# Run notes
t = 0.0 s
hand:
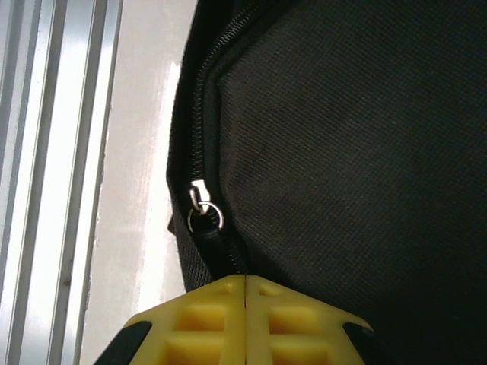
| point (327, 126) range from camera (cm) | 9.3 |
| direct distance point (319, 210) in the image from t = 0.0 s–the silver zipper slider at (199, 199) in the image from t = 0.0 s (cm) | 3.7 |
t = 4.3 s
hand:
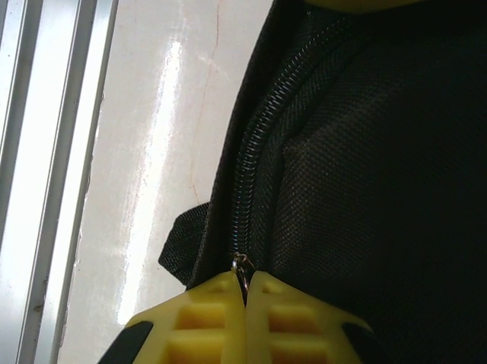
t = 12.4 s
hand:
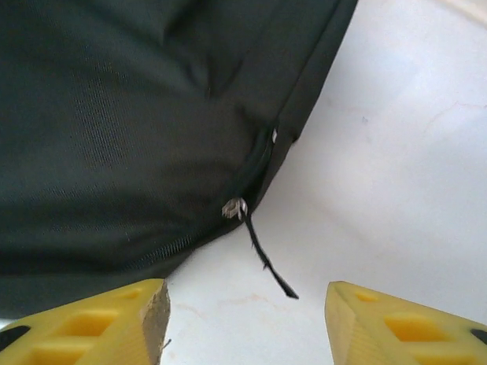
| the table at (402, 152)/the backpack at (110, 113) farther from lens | table |
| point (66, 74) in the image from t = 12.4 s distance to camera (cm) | 18.7 |
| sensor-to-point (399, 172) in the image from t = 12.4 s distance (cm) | 30.8 |
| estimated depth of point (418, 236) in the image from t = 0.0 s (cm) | 8.4 |
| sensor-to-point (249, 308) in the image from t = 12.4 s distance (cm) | 24.7 |
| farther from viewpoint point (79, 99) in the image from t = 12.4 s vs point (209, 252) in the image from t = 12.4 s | point (209, 252) in the image from t = 12.4 s |
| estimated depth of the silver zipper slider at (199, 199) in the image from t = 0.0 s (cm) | 9.6 |
